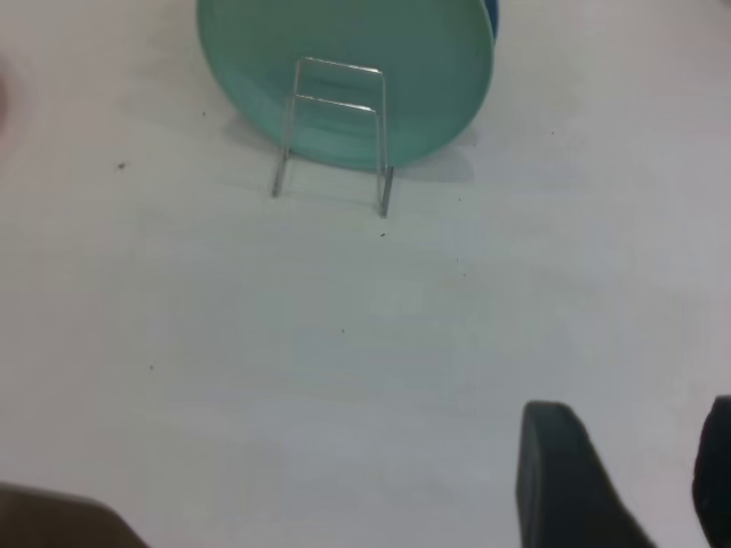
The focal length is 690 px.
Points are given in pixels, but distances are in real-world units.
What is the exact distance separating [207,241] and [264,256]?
0.043 metres

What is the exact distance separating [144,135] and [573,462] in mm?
516

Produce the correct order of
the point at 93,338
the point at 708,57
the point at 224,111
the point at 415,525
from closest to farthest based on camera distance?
the point at 415,525
the point at 93,338
the point at 224,111
the point at 708,57

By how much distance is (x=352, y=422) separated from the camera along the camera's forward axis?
44.2 centimetres

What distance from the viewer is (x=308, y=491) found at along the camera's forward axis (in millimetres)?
419

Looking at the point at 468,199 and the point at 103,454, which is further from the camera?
the point at 468,199

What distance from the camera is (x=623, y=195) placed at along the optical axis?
0.556m

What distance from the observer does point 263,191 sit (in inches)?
21.01

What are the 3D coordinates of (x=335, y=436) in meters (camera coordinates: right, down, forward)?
(-0.015, 0.099, 0.437)

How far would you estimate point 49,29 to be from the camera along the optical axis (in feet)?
1.998

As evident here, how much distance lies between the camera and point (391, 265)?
507mm

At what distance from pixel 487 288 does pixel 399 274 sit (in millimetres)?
64

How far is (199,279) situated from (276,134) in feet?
0.431

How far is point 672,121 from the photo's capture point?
60.2 centimetres

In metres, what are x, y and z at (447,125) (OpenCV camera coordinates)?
(0.063, -0.112, 0.502)

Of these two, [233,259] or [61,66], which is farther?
[61,66]

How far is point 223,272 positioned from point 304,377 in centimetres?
10.0

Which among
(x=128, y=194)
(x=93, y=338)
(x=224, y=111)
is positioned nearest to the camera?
(x=93, y=338)

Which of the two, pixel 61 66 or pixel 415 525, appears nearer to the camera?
pixel 415 525

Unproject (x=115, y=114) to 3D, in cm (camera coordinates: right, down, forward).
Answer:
(-19.6, -13.3, 56.4)

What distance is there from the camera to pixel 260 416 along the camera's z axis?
44.1cm

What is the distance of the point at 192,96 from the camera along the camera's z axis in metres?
0.580

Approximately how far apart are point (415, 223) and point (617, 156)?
186mm
